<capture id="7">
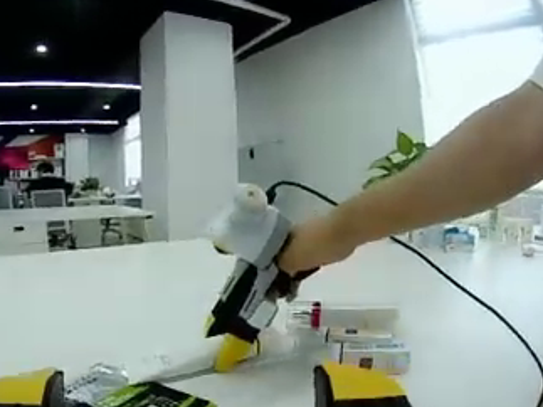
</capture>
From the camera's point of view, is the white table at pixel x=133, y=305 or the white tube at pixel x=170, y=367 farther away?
white table

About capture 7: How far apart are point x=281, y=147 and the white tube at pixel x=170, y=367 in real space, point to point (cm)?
345.1

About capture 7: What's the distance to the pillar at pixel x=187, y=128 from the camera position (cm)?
293.6

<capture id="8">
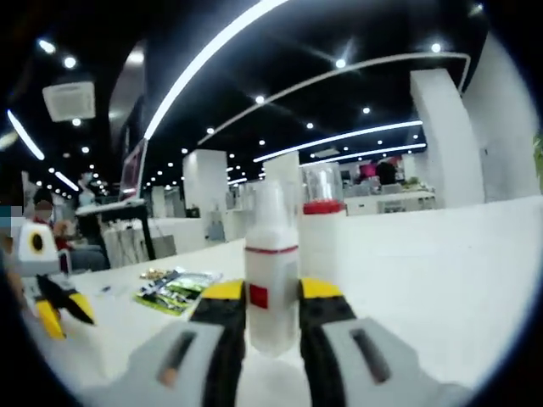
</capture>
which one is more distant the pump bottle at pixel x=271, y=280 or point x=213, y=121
point x=213, y=121

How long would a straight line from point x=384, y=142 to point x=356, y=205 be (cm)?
399.4

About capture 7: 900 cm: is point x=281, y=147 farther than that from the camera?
No

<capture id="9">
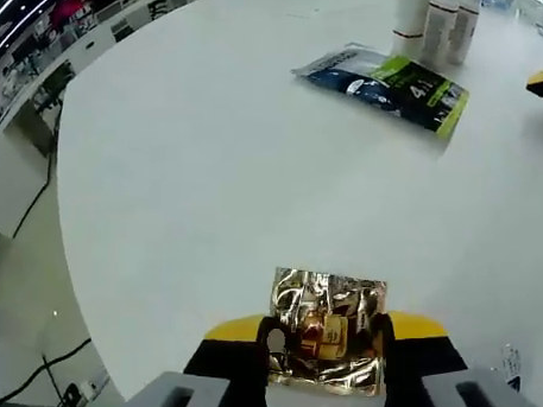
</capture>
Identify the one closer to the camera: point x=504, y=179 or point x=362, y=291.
point x=362, y=291

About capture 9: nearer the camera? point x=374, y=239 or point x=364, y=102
point x=374, y=239

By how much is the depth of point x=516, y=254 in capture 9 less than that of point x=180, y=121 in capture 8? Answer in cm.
304.2

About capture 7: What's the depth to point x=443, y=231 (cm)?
105.3

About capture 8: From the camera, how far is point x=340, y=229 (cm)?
15.3

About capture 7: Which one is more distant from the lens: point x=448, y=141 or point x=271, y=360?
point x=271, y=360

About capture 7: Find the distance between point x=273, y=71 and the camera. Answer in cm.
377.5

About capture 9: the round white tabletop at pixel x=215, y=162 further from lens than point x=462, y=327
Yes

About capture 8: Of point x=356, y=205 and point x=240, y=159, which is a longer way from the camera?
point x=240, y=159

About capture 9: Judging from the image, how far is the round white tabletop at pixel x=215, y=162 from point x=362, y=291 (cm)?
13.2

